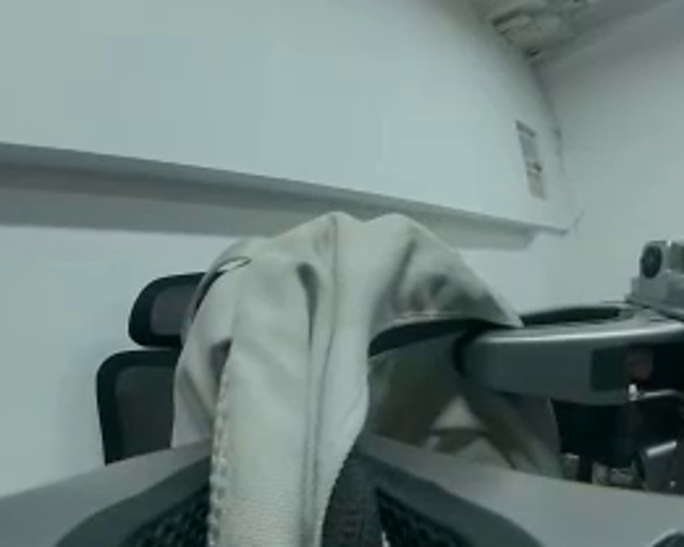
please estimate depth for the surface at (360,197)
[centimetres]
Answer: ~142.0 cm
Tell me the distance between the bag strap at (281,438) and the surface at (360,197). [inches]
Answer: ~53.9 in
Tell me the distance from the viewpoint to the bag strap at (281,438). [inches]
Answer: ~3.5 in
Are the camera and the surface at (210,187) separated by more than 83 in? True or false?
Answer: false
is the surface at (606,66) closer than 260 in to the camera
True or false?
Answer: true
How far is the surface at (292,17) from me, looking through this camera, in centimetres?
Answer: ~122.4 cm
